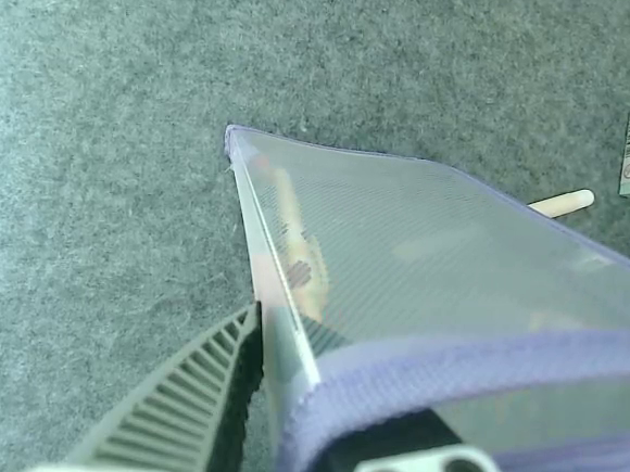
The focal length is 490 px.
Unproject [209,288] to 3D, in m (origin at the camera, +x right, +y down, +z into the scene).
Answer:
(-0.054, 0.026, 0.248)

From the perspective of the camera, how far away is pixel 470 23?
0.259m

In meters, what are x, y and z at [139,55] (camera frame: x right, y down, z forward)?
(-0.081, -0.083, 0.224)

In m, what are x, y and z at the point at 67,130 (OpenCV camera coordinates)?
(-0.114, -0.048, 0.223)

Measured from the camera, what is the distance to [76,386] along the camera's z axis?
241mm

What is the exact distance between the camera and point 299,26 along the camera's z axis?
239 mm

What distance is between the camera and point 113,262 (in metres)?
0.235

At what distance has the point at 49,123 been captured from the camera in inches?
8.69

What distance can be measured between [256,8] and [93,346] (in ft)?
0.596

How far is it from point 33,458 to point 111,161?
0.153 meters

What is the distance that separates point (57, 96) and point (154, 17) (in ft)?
0.187

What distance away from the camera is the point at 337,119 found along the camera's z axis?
0.821 feet

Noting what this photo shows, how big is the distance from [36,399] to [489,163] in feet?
0.863

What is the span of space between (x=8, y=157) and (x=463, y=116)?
224 millimetres

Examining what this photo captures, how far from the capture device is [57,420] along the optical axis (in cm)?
24.2

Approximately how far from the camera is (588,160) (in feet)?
0.943

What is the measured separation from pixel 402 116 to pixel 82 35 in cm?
15.8

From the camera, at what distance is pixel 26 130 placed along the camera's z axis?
21.9 centimetres
